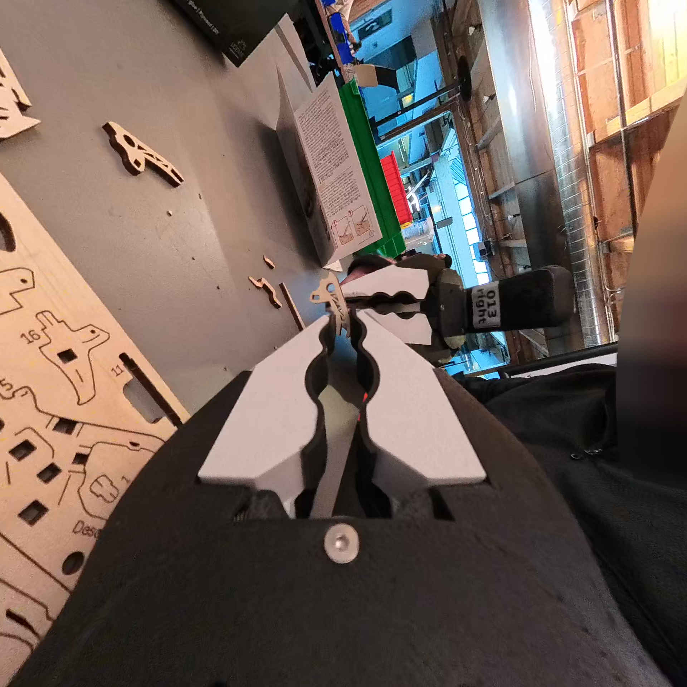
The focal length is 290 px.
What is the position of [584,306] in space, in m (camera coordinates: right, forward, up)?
(3.114, 3.724, 0.474)

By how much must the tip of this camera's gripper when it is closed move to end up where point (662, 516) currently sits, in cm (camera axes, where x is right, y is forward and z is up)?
(23.3, 5.9, -14.2)

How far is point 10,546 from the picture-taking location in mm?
62

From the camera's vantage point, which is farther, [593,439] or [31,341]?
[593,439]

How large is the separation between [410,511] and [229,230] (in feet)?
0.612

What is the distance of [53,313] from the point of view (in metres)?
0.081

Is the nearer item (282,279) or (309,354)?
(309,354)

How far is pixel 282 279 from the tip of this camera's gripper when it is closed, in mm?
106

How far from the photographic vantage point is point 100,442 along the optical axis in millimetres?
83

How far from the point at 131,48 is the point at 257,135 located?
0.144 metres

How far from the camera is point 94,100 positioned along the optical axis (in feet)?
0.384

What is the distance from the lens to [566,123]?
3077 millimetres

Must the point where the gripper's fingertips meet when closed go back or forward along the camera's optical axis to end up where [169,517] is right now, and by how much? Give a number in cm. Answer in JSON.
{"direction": "back", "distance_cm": 9.5}

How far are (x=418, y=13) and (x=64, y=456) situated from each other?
7.469 m

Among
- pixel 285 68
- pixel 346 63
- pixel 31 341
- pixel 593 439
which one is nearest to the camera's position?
pixel 31 341

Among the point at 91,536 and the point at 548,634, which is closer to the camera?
the point at 548,634

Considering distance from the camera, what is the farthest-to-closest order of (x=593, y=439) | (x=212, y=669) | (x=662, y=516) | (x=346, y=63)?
(x=346, y=63) → (x=593, y=439) → (x=662, y=516) → (x=212, y=669)

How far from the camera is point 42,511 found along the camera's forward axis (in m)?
0.069

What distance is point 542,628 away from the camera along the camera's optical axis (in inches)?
1.59

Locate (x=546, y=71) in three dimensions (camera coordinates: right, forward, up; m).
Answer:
(2.116, 3.009, 2.844)

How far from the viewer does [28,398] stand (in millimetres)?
72

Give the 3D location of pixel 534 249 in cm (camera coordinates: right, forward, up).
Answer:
(267.5, 403.2, 130.9)

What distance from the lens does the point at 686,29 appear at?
241.1 cm

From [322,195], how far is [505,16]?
5.099 m

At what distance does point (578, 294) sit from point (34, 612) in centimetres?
486.4

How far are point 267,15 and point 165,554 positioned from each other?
0.349m

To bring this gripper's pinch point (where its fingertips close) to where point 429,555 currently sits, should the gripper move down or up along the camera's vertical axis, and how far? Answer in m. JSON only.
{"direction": "down", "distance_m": 0.050}
